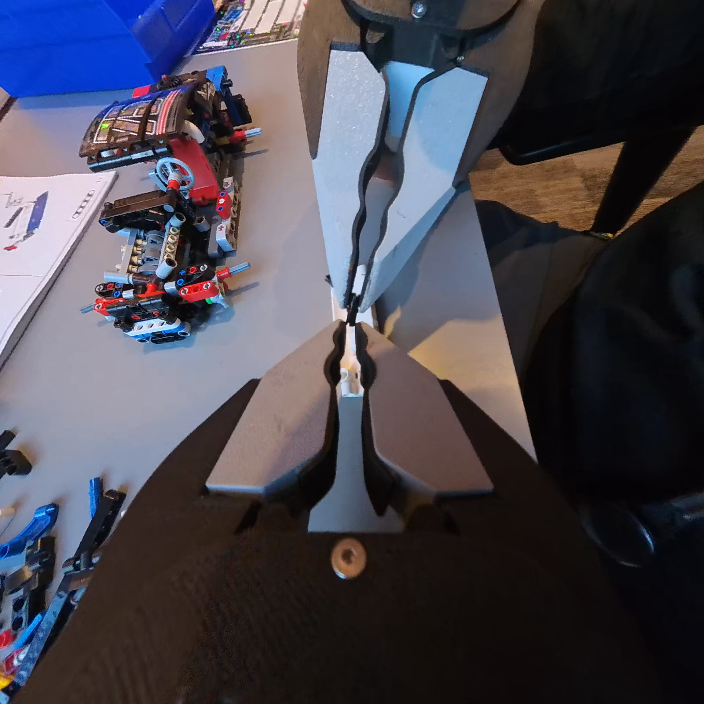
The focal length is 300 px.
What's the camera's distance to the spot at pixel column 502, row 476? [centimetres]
About 6.7 cm
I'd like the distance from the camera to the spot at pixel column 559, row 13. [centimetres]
About 19.2 cm
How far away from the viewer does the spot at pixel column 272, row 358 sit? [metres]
About 0.195 m
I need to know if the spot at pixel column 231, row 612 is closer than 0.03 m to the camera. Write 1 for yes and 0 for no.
0
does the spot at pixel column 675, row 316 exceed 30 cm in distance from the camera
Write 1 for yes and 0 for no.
0
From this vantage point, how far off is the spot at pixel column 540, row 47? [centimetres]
About 20.3 cm
